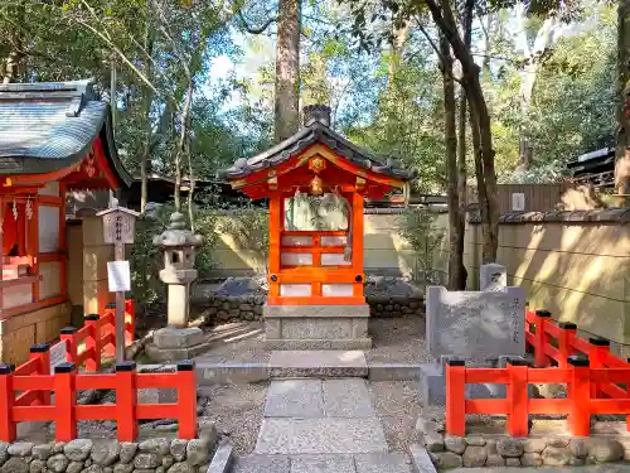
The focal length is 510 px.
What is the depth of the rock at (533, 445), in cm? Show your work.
Edge pixels: (523, 445), (546, 445)
Physical size ≈ 21.6 cm
Size in pixels = 546 - 523 = 23 px
Depth = focal length * physical size / size in pixels = 510 * 21.6 / 23 = 479.0 cm
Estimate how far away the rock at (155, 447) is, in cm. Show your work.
Edge pixels: (138, 446), (169, 446)
Physical size ≈ 29.8 cm
Size in pixels = 169 - 138 = 31 px
Depth = focal length * physical size / size in pixels = 510 * 29.8 / 31 = 490.3 cm
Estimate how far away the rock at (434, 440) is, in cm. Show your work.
Edge pixels: (424, 441), (443, 441)
Physical size ≈ 18.7 cm
Size in pixels = 443 - 424 = 19 px
Depth = focal length * physical size / size in pixels = 510 * 18.7 / 19 = 501.9 cm
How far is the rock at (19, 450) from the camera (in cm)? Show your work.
Edge pixels: (7, 448), (32, 449)
Physical size ≈ 23.6 cm
Size in pixels = sqrt((32 - 7)^2 + (449 - 448)^2) = 25 px
Depth = focal length * physical size / size in pixels = 510 * 23.6 / 25 = 481.4 cm
